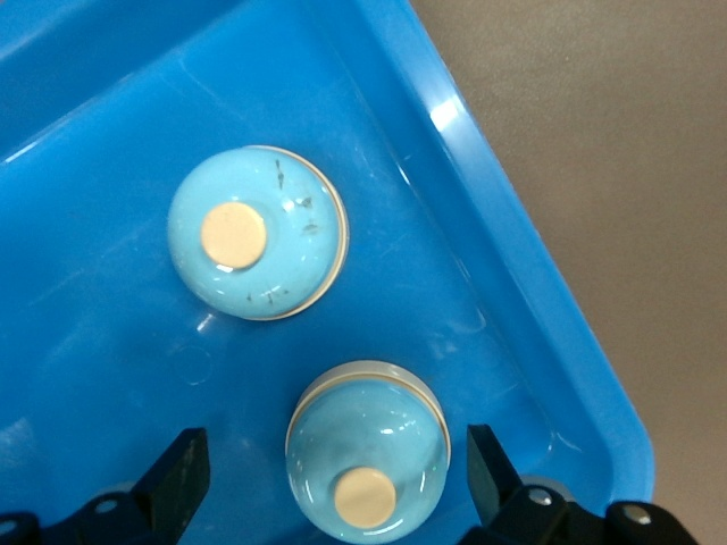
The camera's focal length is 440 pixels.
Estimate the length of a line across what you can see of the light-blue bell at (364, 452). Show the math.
Real size ≈ 5.9 cm
Endpoints: (285, 452), (450, 452)
Size in pixels = 450 − 285 = 165 px
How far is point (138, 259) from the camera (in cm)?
17.7
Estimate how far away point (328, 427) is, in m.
0.15
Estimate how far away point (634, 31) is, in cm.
16.5
